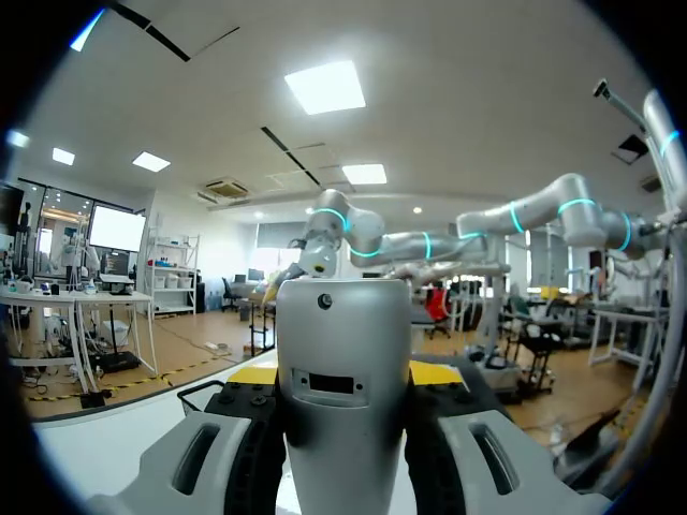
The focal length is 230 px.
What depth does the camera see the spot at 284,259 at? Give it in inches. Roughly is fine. From where the picture was taken, the spot at 284,259 is about 221 in away.
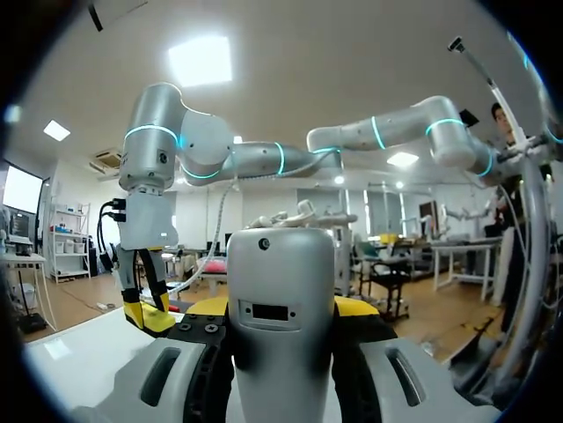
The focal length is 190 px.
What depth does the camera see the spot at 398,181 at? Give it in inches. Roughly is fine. From where the picture was taken, the spot at 398,181 is about 175 in away.
